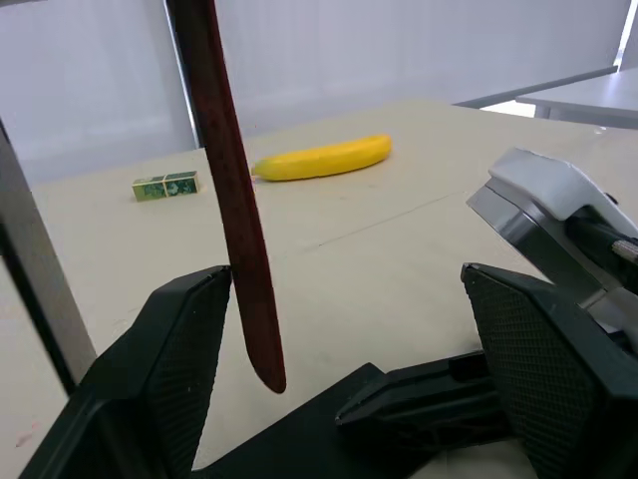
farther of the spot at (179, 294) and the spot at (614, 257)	the spot at (614, 257)
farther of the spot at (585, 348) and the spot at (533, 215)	the spot at (533, 215)
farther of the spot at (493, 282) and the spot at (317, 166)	the spot at (317, 166)
